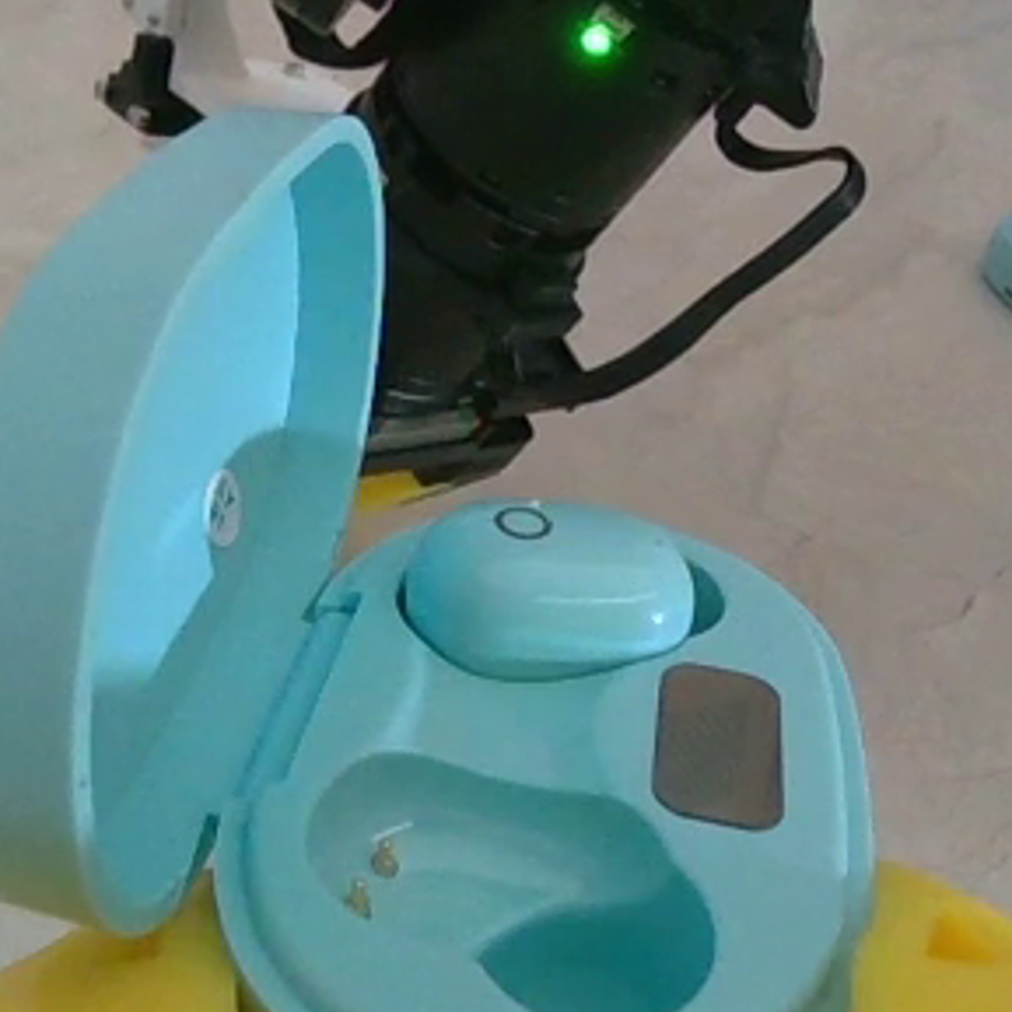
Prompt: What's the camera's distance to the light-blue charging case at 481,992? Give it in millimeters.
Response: 70 millimeters

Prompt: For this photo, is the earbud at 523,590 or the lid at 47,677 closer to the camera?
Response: the lid

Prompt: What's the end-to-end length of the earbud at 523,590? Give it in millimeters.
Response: 21 millimeters

